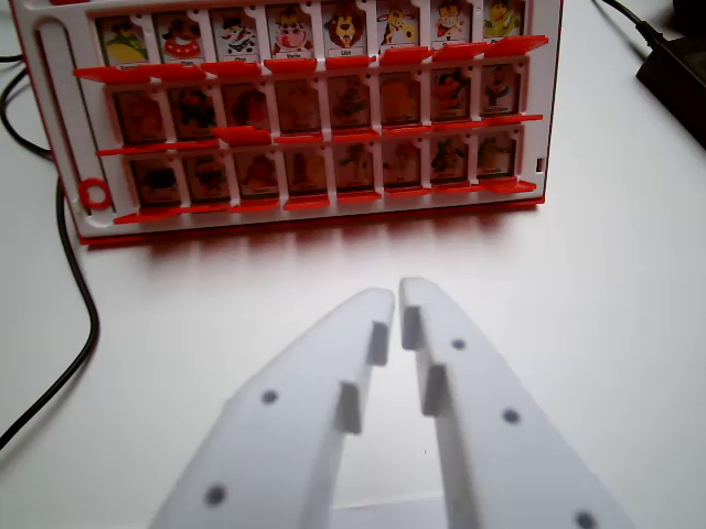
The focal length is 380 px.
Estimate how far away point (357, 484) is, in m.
0.193
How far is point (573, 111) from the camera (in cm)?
31.1
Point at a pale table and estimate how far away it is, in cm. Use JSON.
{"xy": [618, 287], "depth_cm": 24.2}
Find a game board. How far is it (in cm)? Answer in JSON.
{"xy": [51, 132], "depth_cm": 22.4}
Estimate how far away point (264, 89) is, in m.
0.229
